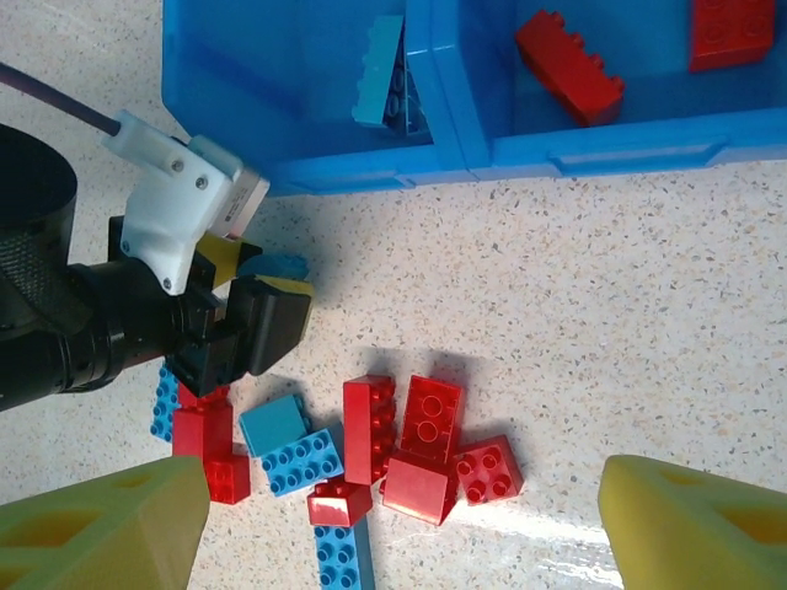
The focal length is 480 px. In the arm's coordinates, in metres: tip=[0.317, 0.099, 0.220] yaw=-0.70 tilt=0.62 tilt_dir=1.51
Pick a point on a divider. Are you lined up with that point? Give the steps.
Divider: at (439, 89)
Spot straight below the gripper: (540, 364)
Offset right in the image ≈ -0.027 m
Offset up in the image ≈ 0.129 m
Image right, in the arm's axes = (cos(yaw), sin(yaw)) = (cos(-0.70), sin(-0.70)) = (0.765, -0.644)
Image up, in the arm's axes = (-sin(yaw), cos(yaw)) = (0.644, 0.765)
Move = offset right × image right + offset up × image up = -0.027 × (0.765, -0.644) + 0.129 × (0.644, 0.765) = (0.062, 0.116) m
Goal = tip + move = (0.317, 0.099) + (0.062, 0.116) = (0.379, 0.215) m
Distance to move = √(0.062² + 0.116²) = 0.132 m
Lined up (within 0.02 m)? 0.132 ≥ 0.02, so no
